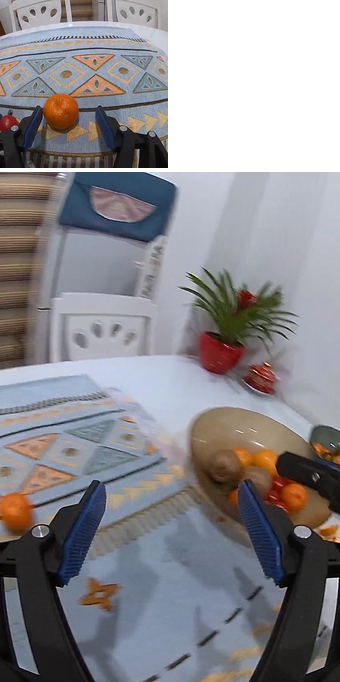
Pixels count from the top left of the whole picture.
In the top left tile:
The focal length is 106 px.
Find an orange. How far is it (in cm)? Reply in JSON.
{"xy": [60, 110], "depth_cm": 10.7}
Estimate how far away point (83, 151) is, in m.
0.101
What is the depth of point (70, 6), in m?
0.459
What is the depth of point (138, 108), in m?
0.122
